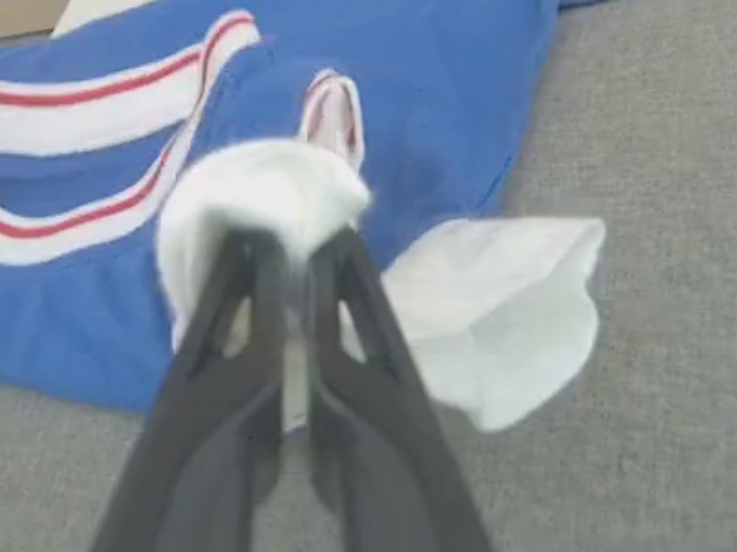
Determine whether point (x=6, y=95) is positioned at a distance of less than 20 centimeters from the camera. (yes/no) No.
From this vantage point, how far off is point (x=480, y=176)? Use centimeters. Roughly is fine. 25 centimeters.
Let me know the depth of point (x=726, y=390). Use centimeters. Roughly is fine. 21 centimeters.
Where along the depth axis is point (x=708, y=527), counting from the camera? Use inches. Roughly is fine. 8 inches.
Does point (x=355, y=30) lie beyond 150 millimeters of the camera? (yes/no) Yes.
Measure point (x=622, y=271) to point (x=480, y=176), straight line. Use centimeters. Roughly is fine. 4 centimeters.
